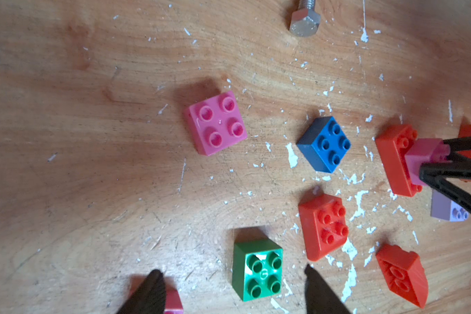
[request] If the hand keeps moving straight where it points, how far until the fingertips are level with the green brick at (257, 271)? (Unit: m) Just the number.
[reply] 0.044
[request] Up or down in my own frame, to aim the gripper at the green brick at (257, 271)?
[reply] down
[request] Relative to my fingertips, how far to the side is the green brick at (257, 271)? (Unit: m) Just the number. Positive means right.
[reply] 0.019
